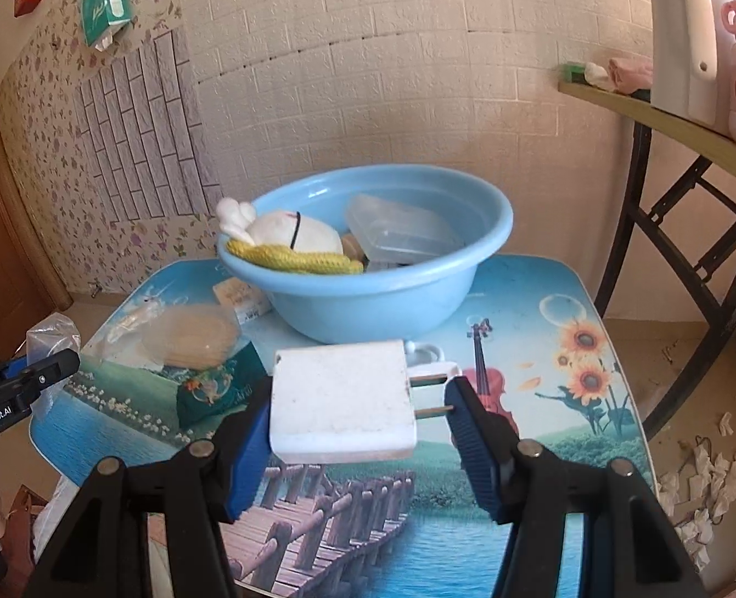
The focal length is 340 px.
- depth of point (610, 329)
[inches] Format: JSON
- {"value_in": 33.6}
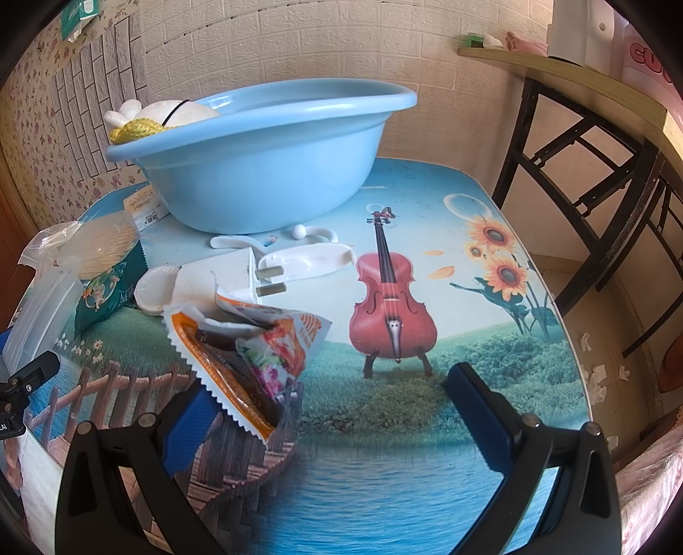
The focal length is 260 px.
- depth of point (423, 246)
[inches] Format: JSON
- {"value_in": 6.9}
